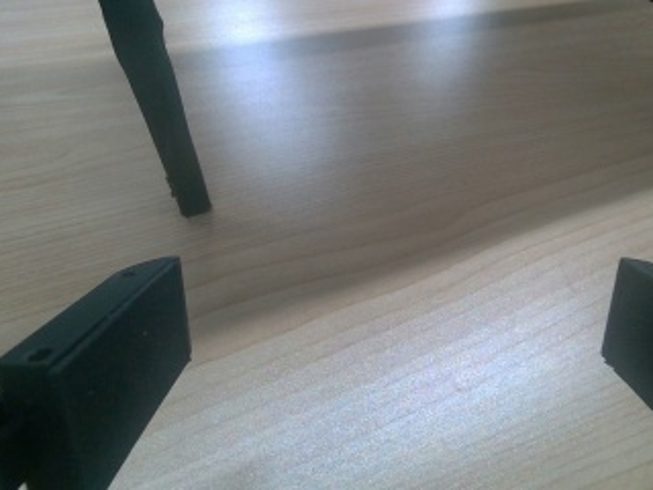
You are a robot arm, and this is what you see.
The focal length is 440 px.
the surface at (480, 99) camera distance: 21.5 centimeters
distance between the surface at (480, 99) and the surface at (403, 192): 8.7 centimeters
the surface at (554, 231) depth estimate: 15.0 centimeters
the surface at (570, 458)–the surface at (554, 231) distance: 7.8 centimeters
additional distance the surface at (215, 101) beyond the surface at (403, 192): 4.9 centimeters
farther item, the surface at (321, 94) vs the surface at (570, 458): the surface at (321, 94)
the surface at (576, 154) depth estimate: 18.1 centimeters
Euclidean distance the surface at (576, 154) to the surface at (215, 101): 16.5 centimeters
